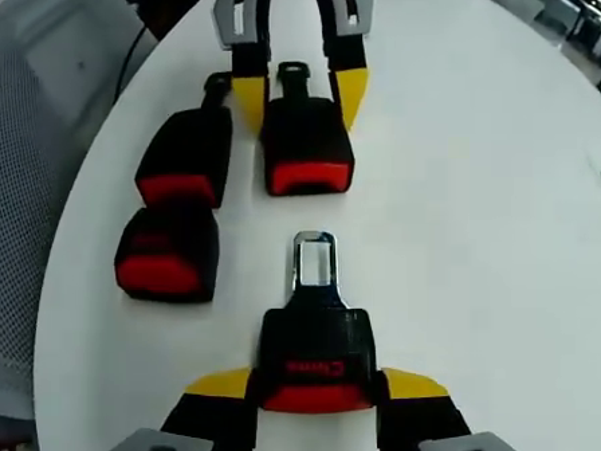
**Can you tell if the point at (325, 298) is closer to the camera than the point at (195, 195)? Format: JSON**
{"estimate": true}

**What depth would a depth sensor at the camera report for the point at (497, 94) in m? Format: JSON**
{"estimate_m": 0.274}

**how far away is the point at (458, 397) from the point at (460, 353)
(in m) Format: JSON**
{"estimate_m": 0.027}

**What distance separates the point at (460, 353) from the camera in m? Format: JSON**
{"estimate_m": 0.132}

